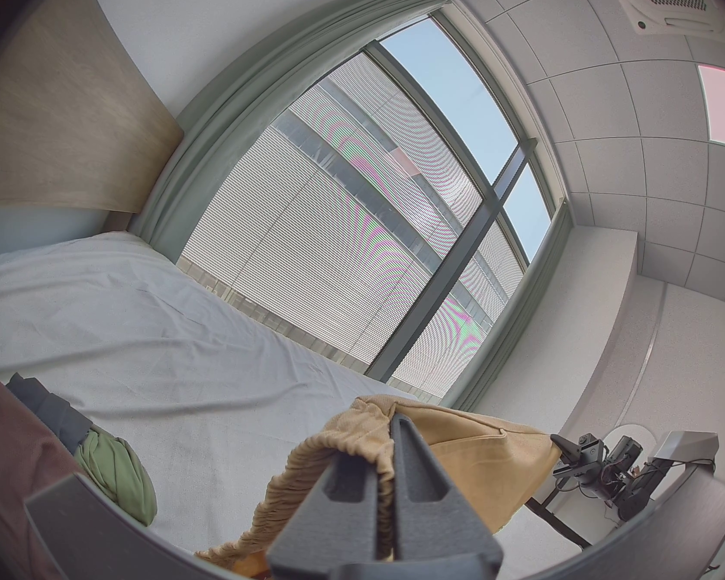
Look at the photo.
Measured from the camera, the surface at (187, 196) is 76.8 cm away.
